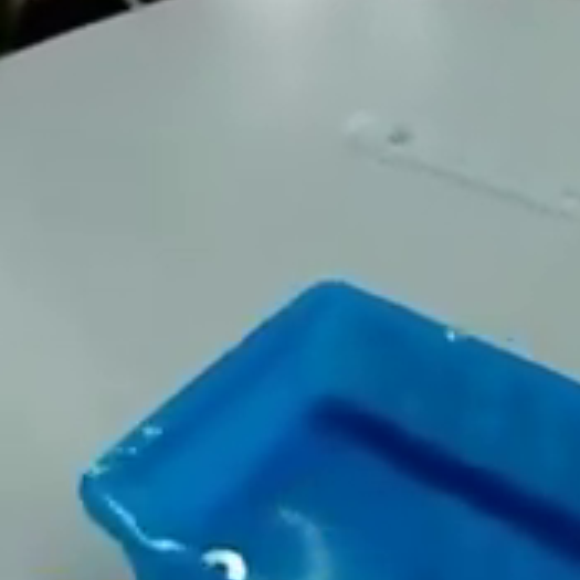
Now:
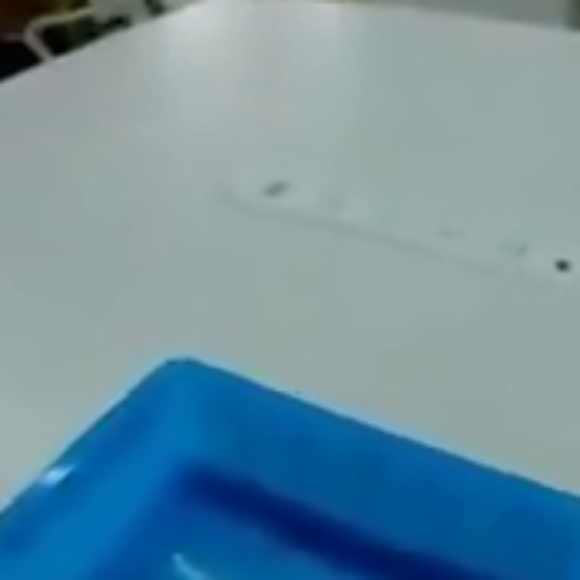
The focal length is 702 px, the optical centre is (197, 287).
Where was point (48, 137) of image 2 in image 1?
[155, 74]
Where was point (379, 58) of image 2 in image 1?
[488, 26]
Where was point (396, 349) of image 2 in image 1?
[523, 303]
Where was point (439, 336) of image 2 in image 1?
[565, 294]
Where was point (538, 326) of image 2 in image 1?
out of view
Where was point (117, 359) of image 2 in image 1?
[240, 290]
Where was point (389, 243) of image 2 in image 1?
[511, 201]
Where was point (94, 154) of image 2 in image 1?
[205, 93]
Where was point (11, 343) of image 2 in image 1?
[126, 267]
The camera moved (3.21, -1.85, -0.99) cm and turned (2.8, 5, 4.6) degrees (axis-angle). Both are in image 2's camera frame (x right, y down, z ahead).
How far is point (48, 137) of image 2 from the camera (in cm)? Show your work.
Same point in image 1: (155, 74)
Lens distortion: too large to triangulate
Depth: about 63.1 cm
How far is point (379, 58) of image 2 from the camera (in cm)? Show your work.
Same point in image 1: (488, 26)
Lens distortion: too large to triangulate
Depth: about 71.4 cm
